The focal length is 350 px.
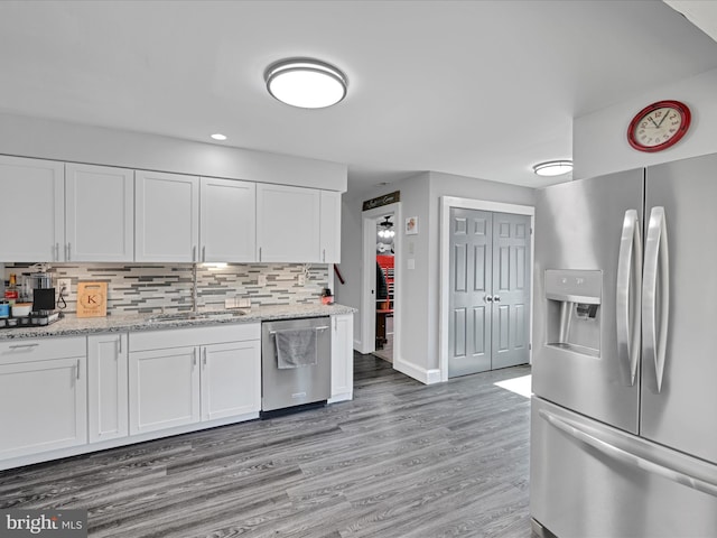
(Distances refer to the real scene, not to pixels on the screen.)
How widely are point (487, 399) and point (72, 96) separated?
425cm

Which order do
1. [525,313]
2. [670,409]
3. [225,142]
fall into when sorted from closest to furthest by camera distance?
[670,409] → [225,142] → [525,313]

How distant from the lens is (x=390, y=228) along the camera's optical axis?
847cm

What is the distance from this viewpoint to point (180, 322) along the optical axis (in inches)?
110

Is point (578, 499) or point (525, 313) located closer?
point (578, 499)

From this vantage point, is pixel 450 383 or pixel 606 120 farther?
pixel 450 383

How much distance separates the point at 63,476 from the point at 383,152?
3437 mm

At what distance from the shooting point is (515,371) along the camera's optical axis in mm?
4613

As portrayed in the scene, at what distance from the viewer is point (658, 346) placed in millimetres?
1346

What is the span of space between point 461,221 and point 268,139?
2442 mm

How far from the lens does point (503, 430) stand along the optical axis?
2.98 meters

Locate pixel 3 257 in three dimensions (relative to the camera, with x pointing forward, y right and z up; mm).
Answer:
(2518, -2540, 84)

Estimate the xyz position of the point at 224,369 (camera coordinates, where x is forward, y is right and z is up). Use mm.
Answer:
(2969, -1131, -847)

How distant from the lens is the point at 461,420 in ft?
10.3

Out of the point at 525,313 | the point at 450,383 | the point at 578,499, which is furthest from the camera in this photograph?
the point at 525,313

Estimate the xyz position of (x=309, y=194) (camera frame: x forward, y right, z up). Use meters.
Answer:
(3.56, -0.49, 0.75)

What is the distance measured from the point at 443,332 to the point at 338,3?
343 centimetres

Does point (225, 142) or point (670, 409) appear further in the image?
point (225, 142)

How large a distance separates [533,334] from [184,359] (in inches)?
100

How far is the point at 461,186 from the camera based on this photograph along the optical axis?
426 cm

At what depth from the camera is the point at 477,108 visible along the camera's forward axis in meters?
2.36

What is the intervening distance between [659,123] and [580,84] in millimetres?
524

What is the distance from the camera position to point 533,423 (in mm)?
1862
